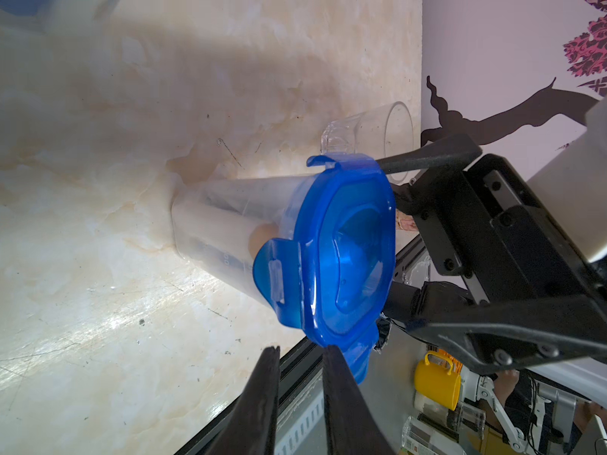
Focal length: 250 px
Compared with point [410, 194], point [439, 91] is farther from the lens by 436 mm.
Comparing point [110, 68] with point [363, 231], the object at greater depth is point [110, 68].
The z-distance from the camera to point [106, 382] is 176 mm.
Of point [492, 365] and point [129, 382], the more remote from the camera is point [129, 382].
